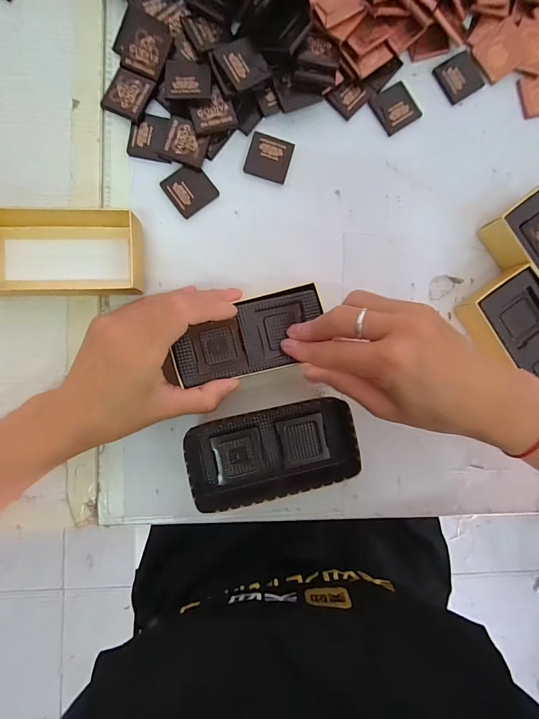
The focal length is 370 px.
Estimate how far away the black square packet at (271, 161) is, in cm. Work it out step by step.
Opposite edges: (275, 137), (262, 179)
Real size ≈ 3.5 cm
Size in the image = √((275 - 262)² + (179 - 137)²) = 44 px
Distance = focal length · real size / size in the image = 370 · 3.5 / 44 = 29.4 cm
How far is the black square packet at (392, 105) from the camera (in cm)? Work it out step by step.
Opposite edges: (383, 89), (407, 126)
Real size ≈ 3.6 cm
Size in the image = √((407 - 383)² + (126 - 89)²) = 44 px
Distance = focal length · real size / size in the image = 370 · 3.6 / 44 = 30.3 cm
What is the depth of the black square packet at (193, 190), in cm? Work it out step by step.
Opposite edges: (175, 171), (203, 208)
Real size ≈ 3.7 cm
Size in the image = √((203 - 175)² + (208 - 171)²) = 46 px
Distance = focal length · real size / size in the image = 370 · 3.7 / 46 = 29.8 cm
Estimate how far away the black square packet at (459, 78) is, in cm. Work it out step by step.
Opposite edges: (440, 87), (477, 64)
Real size ≈ 3.7 cm
Size in the image = √((477 - 440)² + (87 - 64)²) = 44 px
Distance = focal length · real size / size in the image = 370 · 3.7 / 44 = 31.1 cm
